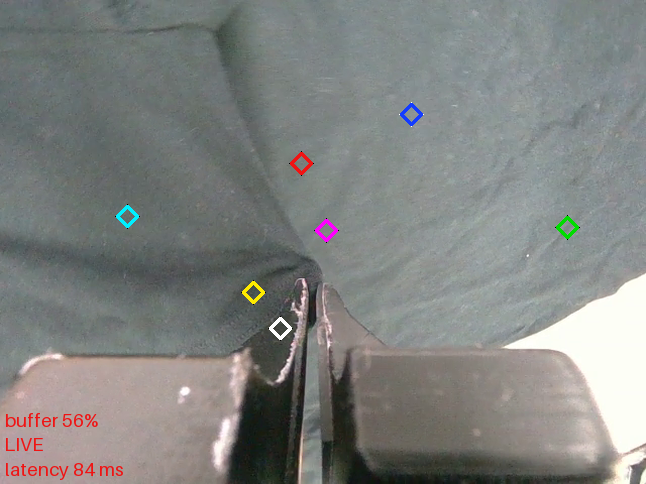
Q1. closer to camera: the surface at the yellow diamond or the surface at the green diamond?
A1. The surface at the yellow diamond is closer to the camera.

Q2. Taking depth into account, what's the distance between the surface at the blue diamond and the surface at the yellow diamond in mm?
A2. Approximately 115 millimeters.

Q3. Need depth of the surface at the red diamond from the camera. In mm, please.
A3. 184 millimeters or so.

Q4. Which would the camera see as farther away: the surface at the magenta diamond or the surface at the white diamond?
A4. The surface at the magenta diamond lies farther out.

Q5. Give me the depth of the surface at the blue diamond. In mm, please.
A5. 192 millimeters.

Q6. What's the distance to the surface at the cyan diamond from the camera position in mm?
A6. Maybe 167 millimeters.

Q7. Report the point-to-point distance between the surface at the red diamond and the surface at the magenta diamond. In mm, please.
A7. 36 millimeters or so.

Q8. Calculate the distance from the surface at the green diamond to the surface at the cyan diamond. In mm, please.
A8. Around 248 millimeters, point to point.

